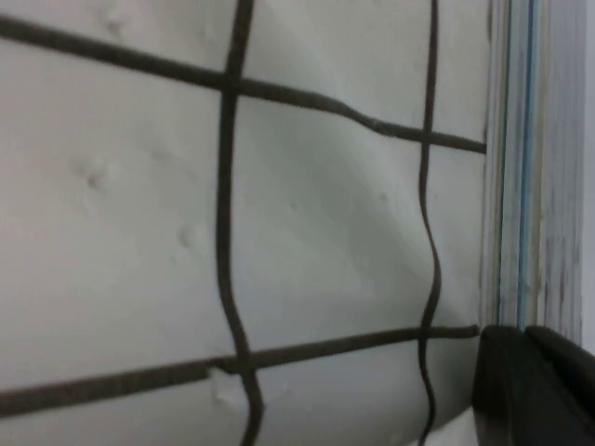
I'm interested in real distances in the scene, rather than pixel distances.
The estimated distance from the point at (105,32) to the point at (310,277) is 0.052 m.
The 3D distance between the point at (204,282) and the point at (100,100) comes to 0.031 m.
The camera is separated from the point at (310,277) by 0.100 m.
In this image, the depth of the point at (353,428) is roughly 0.106 m.
The depth of the point at (202,88) is 0.090 m.
The estimated depth of the point at (204,282) from the camera is 0.089 m.
